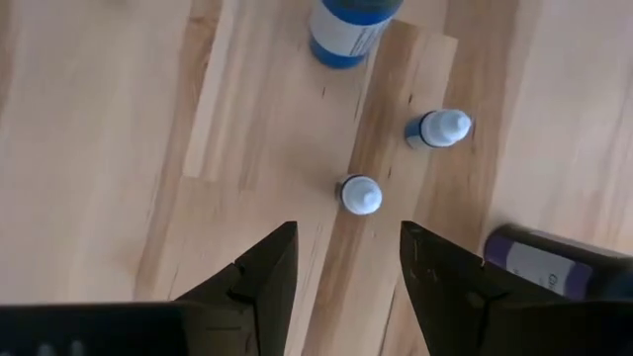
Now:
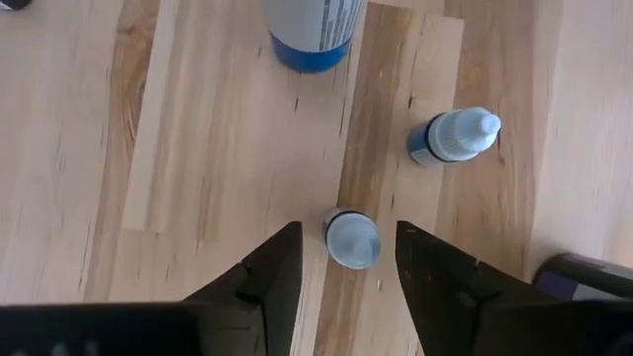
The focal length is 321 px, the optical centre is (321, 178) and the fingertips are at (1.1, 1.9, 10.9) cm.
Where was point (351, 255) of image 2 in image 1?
[359, 204]
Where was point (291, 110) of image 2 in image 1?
[319, 96]
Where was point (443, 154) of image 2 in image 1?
[430, 141]
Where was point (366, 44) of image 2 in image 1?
[380, 51]
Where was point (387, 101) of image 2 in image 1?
[392, 97]
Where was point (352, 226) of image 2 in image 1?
[362, 183]
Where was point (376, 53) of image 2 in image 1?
[388, 59]
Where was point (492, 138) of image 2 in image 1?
[465, 133]
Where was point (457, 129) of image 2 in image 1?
[442, 124]
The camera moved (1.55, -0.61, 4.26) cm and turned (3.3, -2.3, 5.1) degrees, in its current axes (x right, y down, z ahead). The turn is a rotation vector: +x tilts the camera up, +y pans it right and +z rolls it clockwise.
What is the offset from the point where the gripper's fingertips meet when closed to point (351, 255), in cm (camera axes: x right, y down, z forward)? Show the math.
Same point in image 1: (359, 204)
Lens distortion: small
Without the rotation = (359, 204) rotated by (-3.3, 2.3, -5.1) degrees = (375, 219)
Parallax in y = 219 − 255 = -36 px
Pixels from centre = 219 − 178 = 41 px
Depth = (focal length × move down − pixels from centre × move ahead) ÷ parallax = (321 × (-0.61) − 41 × 4.26) ÷ (-36) = (-195.81 − 174.66) ÷ (-36) = -370.47 ÷ (-36) = 10.3 cm
Right of the camera = (x − centre x) × depth ÷ focal length = (351 − 321) × 10.3 ÷ 321 = 1.0 cm
Down from the camera = (y − centre y) × depth ÷ focal length = (255 − 178) × 10.3 ÷ 321 = 2.5 cm
Offset = (right, down, depth) − fingertips = (1.0, 2.5, 10.3) − (1.1, 1.9, 10.9) = (-0.1, 0.6, -0.6) cm
Between the fingers? yes
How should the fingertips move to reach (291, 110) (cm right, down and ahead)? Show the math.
Same point in image 1: (319, 96)
Lens distortion: small
Without the rotation = (319, 96) rotated by (-3.3, 2.3, -5.1) degrees = (325, 115)
Parallax in x = 325 − 291 = 34 px
Pixels from centre = 325 − 321 = 4 px
Depth = (focal length × move right − pixels from centre × move ahead) ÷ parallax = (321 × 1.55 − 4 × 4.26) ÷ 34 = (497.55 − 17.04) ÷ 34 = 480.51 ÷ 34 = 14.1 cm
Right of the camera = (x − centre x) × depth ÷ focal length = (291 − 321) × 14.1 ÷ 321 = -1.3 cm
Down from the camera = (y − centre y) × depth ÷ focal length = (110 − 178) × 14.1 ÷ 321 = -3.0 cm
Offset = (right, down, depth) − fingertips = (-1.3, -3.0, 14.1) − (1.1, 1.9, 10.9) = (-2.4, -4.9, 3.2) cm
Between the fingers? no
